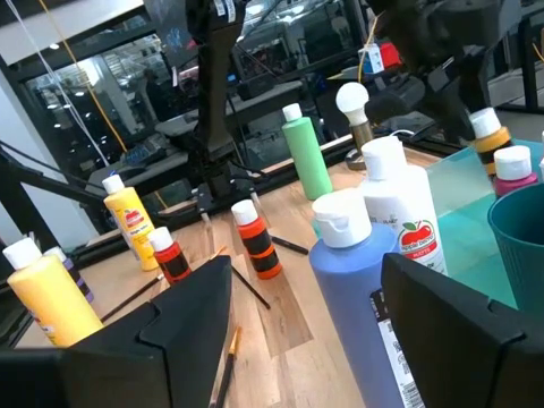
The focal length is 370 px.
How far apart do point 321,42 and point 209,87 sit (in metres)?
3.274

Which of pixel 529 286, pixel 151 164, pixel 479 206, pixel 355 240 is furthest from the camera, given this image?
pixel 151 164

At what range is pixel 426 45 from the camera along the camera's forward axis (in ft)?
1.121

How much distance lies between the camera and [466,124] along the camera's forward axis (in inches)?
14.63

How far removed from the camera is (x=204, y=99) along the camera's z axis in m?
0.638

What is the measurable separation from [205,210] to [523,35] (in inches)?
123.89

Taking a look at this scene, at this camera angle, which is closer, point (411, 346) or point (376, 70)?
point (411, 346)

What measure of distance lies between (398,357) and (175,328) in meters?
0.176

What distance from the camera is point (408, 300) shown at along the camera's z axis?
0.087 m

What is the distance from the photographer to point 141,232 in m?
0.603

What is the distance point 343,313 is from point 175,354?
0.491ft

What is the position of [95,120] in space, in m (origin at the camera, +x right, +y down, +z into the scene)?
(-1.648, -0.780, 3.441)

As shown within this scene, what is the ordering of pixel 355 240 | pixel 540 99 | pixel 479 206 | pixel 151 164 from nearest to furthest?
1. pixel 355 240
2. pixel 479 206
3. pixel 151 164
4. pixel 540 99

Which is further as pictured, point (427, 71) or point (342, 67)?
point (342, 67)

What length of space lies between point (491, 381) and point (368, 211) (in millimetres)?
199

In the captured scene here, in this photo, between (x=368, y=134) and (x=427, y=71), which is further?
(x=368, y=134)

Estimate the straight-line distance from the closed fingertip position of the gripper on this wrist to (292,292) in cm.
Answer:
32.1

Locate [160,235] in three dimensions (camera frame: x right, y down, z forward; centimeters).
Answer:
(-14.2, 4.0, 46.9)

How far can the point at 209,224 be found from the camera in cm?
72.3

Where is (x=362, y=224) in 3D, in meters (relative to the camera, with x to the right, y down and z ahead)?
(0.047, 0.011, 0.191)

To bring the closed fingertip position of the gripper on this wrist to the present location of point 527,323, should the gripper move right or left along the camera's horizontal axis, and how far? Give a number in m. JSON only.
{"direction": "right", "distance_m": 0.033}

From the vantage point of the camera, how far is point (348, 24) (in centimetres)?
345.1

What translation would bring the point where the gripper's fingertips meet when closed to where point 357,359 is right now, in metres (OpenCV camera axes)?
(0.038, 0.072, 0.103)

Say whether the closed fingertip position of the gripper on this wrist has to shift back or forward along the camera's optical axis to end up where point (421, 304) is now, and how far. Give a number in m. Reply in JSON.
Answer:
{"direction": "back", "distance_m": 0.027}

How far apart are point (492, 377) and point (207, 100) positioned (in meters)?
0.631

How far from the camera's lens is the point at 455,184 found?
1.455ft

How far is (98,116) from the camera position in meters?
3.438
